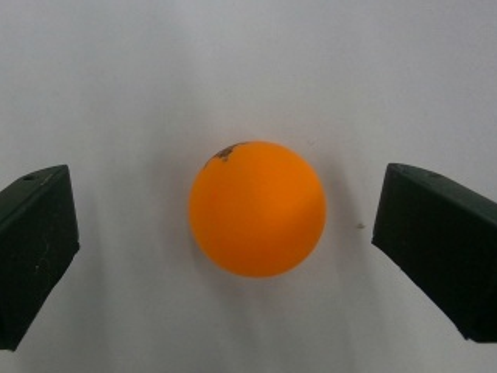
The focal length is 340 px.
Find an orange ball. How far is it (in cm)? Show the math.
Pixel: (257, 210)
Opposite edges: (188, 209), (325, 209)
Apparent span = 325 - 188 = 137 px
Physical span ≈ 3.8 cm
Distance = focal length · physical span / apparent span = 340 · 3.8 / 137 = 9.4 cm
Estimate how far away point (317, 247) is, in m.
0.122
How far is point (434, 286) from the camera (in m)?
0.076
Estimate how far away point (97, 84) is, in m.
0.125
